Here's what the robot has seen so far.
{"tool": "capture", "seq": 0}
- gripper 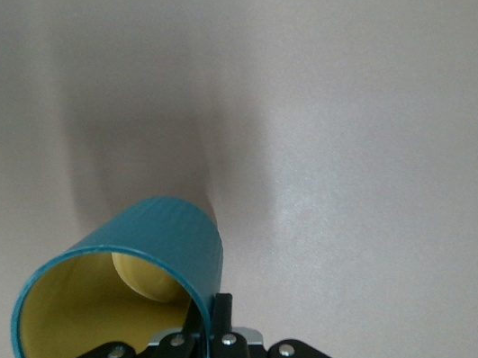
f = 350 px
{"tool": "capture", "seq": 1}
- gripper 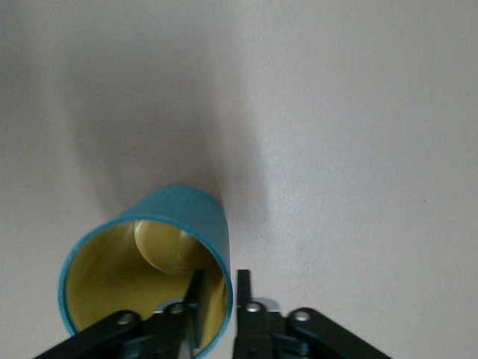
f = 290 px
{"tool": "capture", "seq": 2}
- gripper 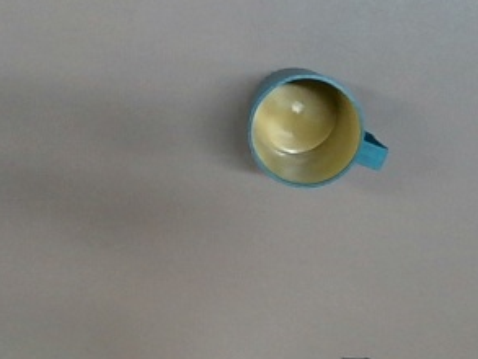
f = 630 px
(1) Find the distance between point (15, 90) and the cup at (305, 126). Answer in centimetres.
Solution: 25.4 centimetres
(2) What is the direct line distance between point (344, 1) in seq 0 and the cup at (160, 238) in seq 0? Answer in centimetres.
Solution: 18.7 centimetres
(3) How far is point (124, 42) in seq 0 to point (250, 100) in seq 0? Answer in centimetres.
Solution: 9.0 centimetres
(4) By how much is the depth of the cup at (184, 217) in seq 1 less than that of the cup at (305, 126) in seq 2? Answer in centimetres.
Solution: 38.3 centimetres
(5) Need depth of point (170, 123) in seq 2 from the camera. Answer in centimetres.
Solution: 54.4 centimetres
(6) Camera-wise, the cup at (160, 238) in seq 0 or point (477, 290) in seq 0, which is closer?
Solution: The cup at (160, 238) in seq 0
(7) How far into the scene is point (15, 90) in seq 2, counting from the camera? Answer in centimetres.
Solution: 53.8 centimetres
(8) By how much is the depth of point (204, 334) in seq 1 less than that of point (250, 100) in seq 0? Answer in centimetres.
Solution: 8.9 centimetres
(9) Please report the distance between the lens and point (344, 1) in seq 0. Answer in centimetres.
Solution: 22.2 centimetres
